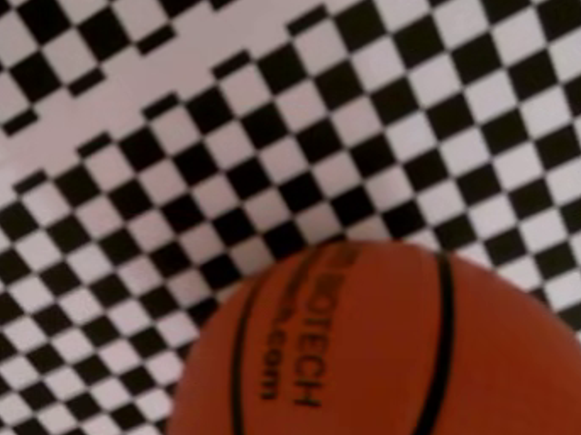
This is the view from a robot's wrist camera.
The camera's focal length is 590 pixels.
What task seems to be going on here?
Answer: The camera seems to be looking at or approaching an orange ball over a checkered surface, though the exact task isn't clear.
What distance is the basketball near column 403, row 429 from the camera at? Give it in cm.
Answer: 5.9
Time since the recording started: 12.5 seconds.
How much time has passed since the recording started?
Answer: 12.5 seconds have passed since the recording started.
I need to know which is nearer the camera, pixel column 288, row 366 or pixel column 175, row 335.
Answer: pixel column 288, row 366
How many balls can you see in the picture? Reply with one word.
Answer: One
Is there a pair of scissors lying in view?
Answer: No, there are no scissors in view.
